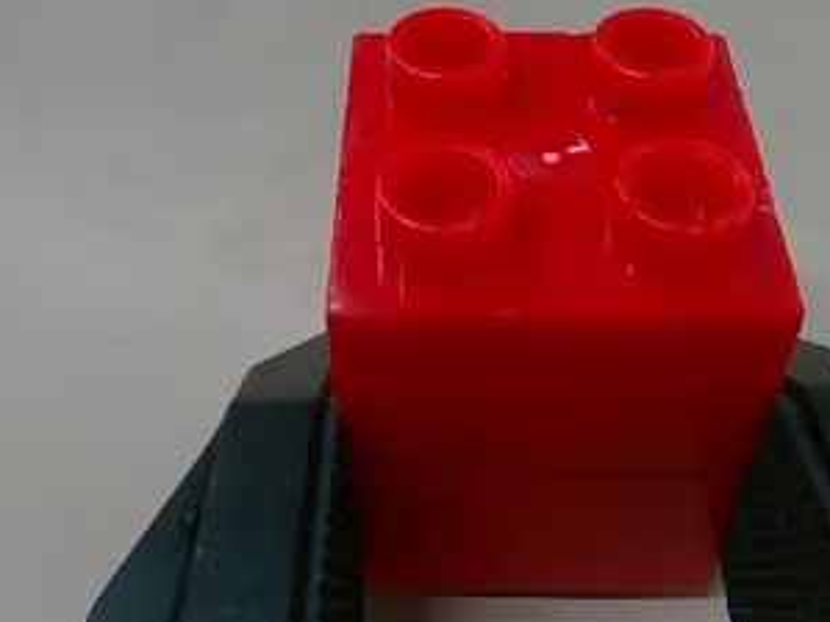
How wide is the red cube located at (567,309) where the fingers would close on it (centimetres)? 3.0
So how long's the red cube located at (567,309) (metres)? 0.045
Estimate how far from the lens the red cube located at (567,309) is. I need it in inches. 2.7
